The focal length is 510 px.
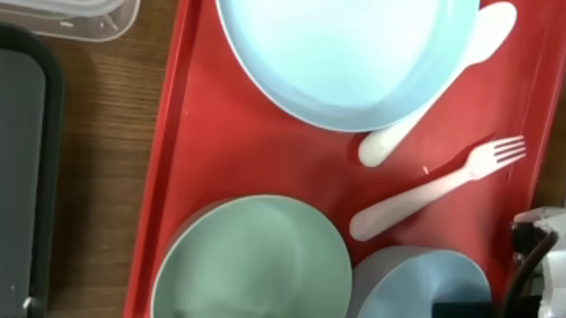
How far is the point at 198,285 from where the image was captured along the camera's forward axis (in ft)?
1.035

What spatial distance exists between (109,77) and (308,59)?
119mm

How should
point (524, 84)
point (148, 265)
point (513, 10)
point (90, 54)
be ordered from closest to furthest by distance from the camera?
point (90, 54) < point (148, 265) < point (513, 10) < point (524, 84)

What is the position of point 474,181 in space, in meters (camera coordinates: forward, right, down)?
(0.392, 0.148, 0.018)

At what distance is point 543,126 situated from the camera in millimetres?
400

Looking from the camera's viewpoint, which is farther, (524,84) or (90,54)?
(524,84)

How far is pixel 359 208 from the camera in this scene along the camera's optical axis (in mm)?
355

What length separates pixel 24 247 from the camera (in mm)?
274

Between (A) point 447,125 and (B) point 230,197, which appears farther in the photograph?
(A) point 447,125

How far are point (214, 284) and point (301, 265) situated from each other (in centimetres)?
5.8

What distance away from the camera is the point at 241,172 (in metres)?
0.317

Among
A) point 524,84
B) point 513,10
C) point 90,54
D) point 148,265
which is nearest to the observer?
point 90,54

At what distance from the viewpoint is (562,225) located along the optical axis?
29.4 centimetres

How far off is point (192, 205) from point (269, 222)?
5.1 centimetres

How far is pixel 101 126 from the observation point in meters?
0.283

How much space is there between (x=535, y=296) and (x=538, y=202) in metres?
0.157

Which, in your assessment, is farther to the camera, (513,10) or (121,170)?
(513,10)

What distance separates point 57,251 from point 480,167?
293 mm

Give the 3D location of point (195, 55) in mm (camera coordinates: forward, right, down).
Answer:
(295, -50, -59)

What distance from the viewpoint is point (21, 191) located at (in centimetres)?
27.0

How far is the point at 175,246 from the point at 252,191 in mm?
62

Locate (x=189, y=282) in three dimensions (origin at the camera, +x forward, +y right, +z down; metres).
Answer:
(0.313, -0.057, 0.076)

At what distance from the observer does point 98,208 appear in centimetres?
29.0
